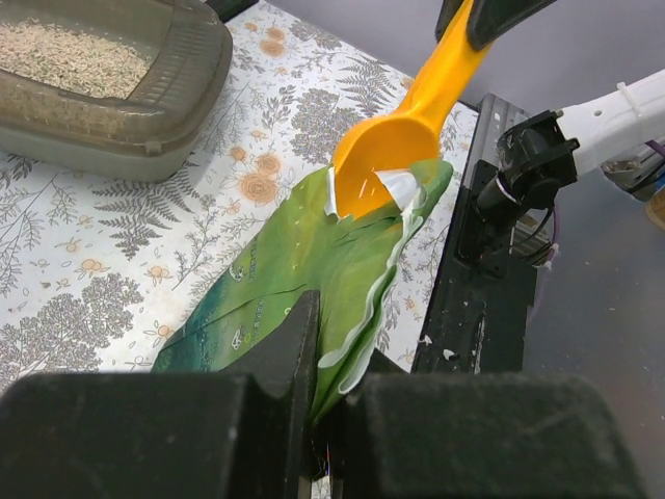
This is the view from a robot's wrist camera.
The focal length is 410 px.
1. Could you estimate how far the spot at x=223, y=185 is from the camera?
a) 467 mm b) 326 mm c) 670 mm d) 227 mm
a) 467 mm
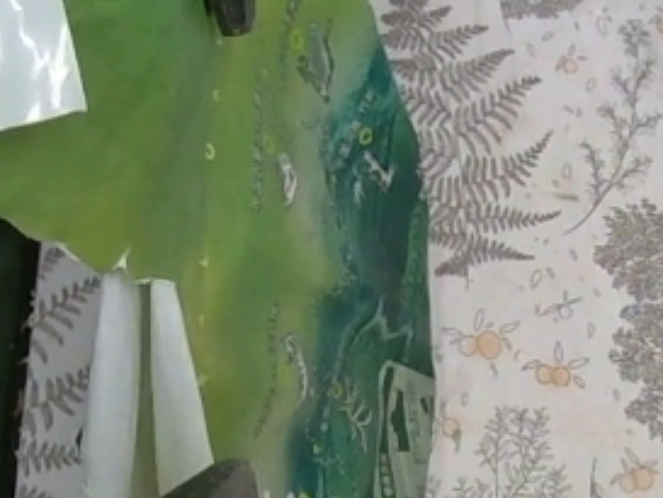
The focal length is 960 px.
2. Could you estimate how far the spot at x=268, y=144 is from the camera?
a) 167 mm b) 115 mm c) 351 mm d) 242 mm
d) 242 mm
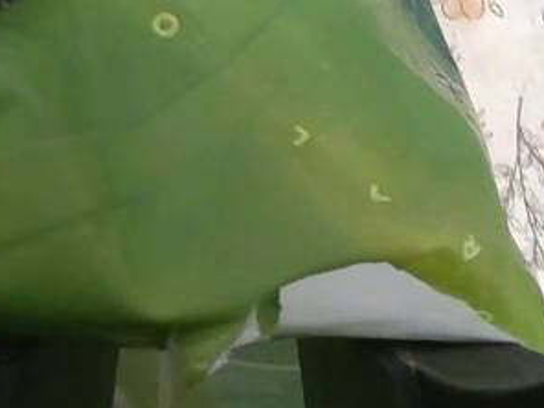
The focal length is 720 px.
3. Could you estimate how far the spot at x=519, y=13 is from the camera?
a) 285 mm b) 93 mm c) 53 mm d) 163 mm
a) 285 mm
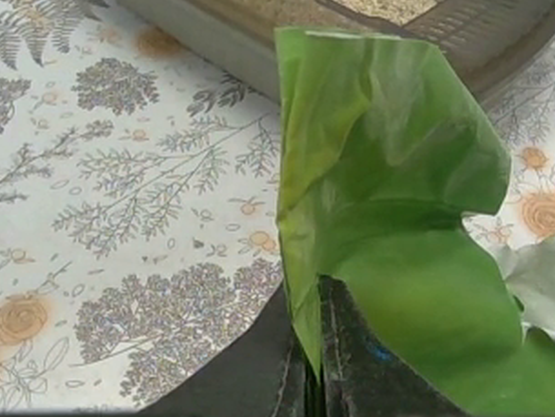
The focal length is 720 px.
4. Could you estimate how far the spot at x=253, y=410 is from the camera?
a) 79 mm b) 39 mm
a) 79 mm
